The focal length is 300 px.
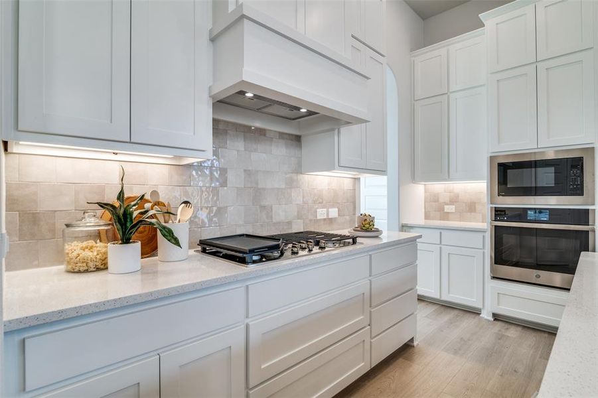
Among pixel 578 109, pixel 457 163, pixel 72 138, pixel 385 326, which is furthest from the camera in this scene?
pixel 457 163

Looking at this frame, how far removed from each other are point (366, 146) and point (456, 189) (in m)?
1.89

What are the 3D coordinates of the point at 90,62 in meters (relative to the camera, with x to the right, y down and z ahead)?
(-0.83, -0.54, 1.21)

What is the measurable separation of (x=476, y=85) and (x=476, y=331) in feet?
8.33

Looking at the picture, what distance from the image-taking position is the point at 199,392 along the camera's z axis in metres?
1.20

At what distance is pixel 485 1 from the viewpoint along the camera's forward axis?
143 inches

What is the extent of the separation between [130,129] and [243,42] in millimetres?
654

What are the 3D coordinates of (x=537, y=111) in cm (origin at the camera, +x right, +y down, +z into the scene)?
(220, -81, 280)

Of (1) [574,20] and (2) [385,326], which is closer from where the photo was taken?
(2) [385,326]

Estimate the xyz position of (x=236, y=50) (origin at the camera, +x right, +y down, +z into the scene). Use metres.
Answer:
(-0.30, -0.72, 1.47)

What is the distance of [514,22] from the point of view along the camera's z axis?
9.65ft

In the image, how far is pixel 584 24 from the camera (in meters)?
2.60

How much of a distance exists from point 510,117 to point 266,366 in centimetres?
312

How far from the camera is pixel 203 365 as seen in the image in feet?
3.95

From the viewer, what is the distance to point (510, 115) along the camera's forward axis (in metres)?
2.95

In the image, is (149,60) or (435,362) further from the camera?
(435,362)

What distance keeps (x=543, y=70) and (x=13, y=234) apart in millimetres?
3996

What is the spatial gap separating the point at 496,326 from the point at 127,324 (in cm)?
324

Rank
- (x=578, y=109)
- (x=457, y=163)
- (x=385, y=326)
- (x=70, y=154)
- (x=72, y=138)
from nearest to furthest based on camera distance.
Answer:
(x=72, y=138) → (x=70, y=154) → (x=385, y=326) → (x=578, y=109) → (x=457, y=163)

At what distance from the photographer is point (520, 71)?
9.51ft

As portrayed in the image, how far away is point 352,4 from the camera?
2238 mm

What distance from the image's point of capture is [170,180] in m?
1.74
